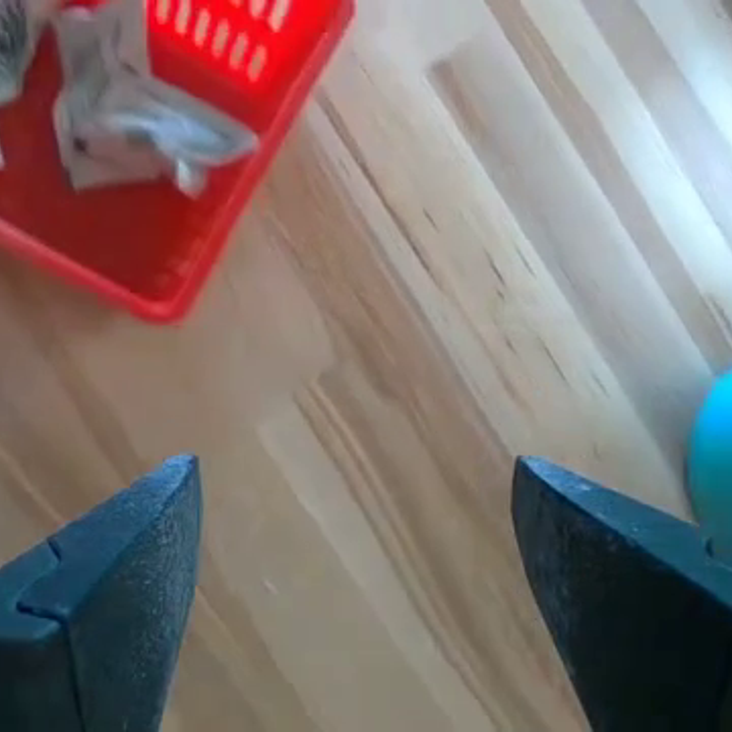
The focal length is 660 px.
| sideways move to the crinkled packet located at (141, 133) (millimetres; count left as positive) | +59 |
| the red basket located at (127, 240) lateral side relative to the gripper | left |
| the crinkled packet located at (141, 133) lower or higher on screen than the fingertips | higher |
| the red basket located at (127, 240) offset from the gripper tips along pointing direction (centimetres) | 12 |
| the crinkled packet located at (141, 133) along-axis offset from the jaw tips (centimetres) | 11 |
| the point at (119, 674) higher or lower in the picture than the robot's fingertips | lower |
